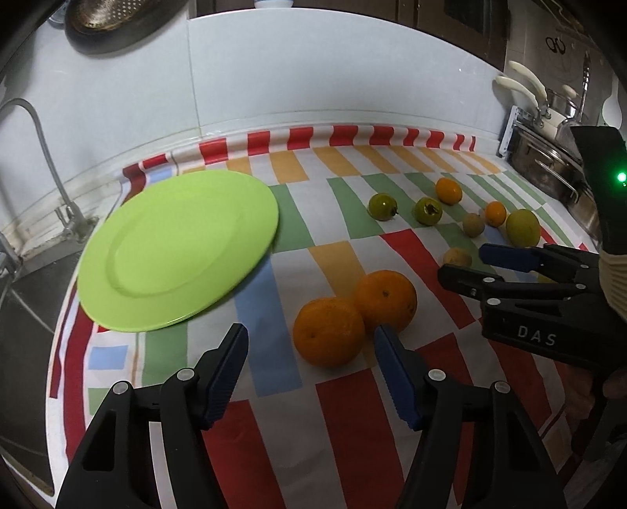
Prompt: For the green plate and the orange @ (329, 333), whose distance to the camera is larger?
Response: The green plate.

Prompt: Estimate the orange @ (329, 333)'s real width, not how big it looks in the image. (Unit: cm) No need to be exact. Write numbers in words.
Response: Four centimetres.

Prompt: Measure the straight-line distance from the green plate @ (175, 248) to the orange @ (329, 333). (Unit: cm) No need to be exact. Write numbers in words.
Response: Seventeen centimetres.

